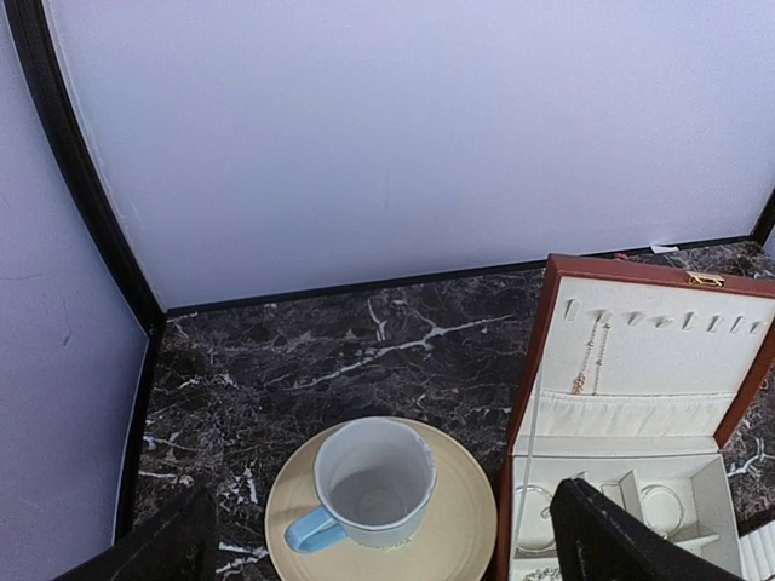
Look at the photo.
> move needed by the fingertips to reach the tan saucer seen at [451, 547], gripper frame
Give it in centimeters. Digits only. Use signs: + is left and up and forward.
[-6.0, -23.8, 12.9]
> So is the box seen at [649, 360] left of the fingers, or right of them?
right
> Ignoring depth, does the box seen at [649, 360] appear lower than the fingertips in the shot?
no
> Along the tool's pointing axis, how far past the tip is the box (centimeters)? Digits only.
17.0
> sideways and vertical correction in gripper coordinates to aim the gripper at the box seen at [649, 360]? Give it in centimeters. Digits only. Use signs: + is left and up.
[-21.2, -7.4]
